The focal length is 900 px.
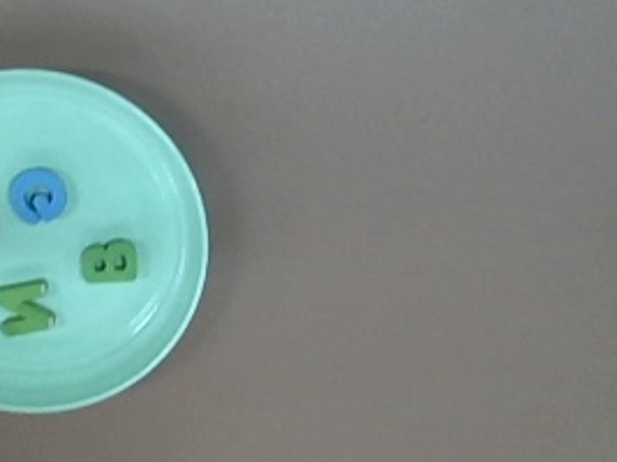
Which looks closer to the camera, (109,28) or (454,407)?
(109,28)

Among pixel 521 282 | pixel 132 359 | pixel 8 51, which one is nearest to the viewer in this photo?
pixel 8 51

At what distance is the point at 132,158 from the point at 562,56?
248mm

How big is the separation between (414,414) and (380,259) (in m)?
0.105

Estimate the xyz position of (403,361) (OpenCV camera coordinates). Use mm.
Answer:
(56, 79, 559)

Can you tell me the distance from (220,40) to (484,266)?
20.6 cm

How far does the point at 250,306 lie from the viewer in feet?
1.750

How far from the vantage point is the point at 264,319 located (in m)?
0.537

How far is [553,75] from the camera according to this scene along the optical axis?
0.524m

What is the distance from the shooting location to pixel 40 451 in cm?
53.8

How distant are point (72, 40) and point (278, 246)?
0.544ft

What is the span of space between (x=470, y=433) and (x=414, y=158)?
0.181 m

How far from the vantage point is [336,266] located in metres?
0.535

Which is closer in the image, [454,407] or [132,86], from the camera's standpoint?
[132,86]

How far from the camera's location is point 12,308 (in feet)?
1.646

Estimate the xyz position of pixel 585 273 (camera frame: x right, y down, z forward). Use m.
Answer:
(0.163, 0.025, 0.562)

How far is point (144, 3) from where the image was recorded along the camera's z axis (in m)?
0.475

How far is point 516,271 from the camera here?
0.554 m

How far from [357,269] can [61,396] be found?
189 mm

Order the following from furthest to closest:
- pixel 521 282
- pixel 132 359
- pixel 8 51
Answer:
pixel 521 282 → pixel 132 359 → pixel 8 51

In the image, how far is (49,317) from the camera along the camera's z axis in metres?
0.507

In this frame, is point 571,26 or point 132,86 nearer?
point 132,86

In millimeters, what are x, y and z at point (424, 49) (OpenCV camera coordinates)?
(63, -101, 508)
